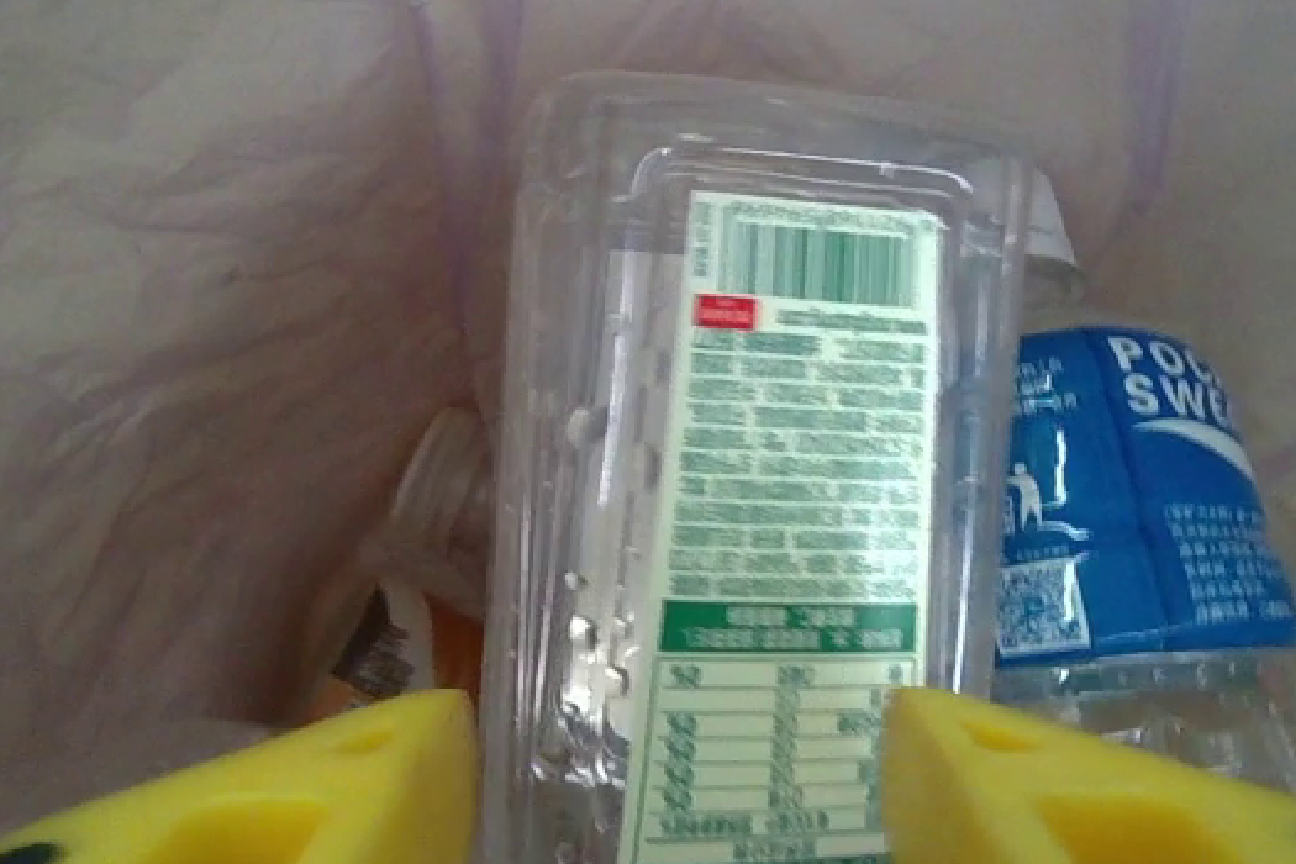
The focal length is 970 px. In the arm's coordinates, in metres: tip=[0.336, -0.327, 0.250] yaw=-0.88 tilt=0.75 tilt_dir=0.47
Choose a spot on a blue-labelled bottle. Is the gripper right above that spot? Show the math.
Blue-labelled bottle: at (1141, 497)
Going straight down, the gripper lands at: (678, 742)
Error right in the picture ≈ 0.067 m
Error up in the picture ≈ 0.028 m
Picture right, in the arm's axes = (cos(yaw), sin(yaw)) = (cos(-0.88), sin(-0.88)) = (0.637, -0.771)
Picture up, in the arm's axes = (-sin(yaw), cos(yaw)) = (0.771, 0.637)
Move = error right × picture right + error up × picture up = 0.067 × (0.637, -0.771) + 0.028 × (0.771, 0.637) = (0.064, -0.034) m
Target = tip + move = (0.336, -0.327) + (0.064, -0.034) = (0.400, -0.361) m
Distance to move = √(0.064² + (-0.034)²) = 0.072 m
Lined up (within 0.02 m)? 0.072 ≥ 0.02, so no
